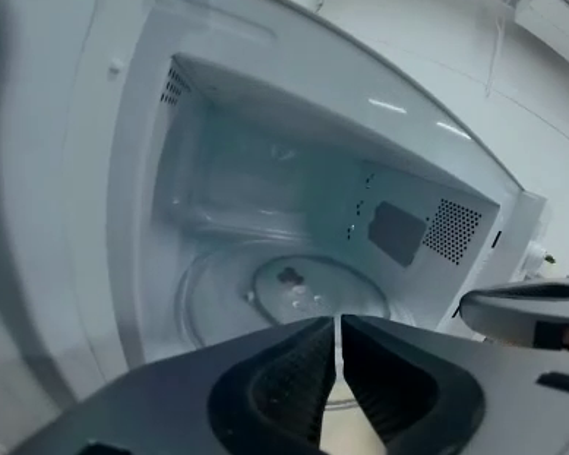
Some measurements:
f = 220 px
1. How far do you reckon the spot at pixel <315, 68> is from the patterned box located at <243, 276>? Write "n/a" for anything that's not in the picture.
n/a
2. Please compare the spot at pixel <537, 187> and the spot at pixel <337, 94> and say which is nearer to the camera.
It's the spot at pixel <337, 94>.
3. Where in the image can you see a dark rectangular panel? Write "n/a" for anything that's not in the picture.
<397, 233>
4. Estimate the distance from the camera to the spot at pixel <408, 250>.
268 mm, roughly.
